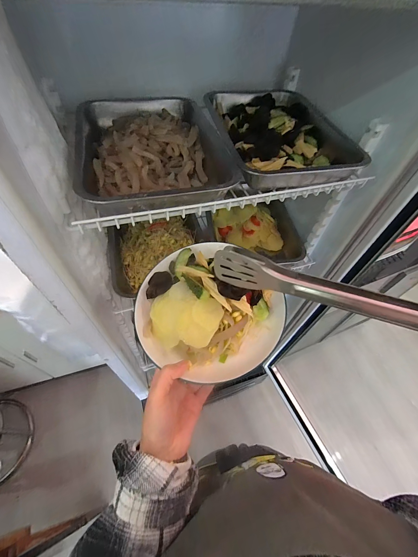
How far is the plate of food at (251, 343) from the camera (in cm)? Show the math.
Edge pixels: (134, 313), (286, 313)
Real size: about 20.7 cm
Apparent size = 286 - 134 = 152 px
Focal length: about 250 px
Distance from the camera = focal length * real size / apparent size = 250 * 20.7 / 152 = 34.0 cm
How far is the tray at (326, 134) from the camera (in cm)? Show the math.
Edge pixels: (204, 96), (370, 162)
Real size: about 33.4 cm
Apparent size = sqrt((370 - 204)^2 + (162 - 96)^2) = 179 px
Distance from the camera = focal length * real size / apparent size = 250 * 33.4 / 179 = 46.6 cm
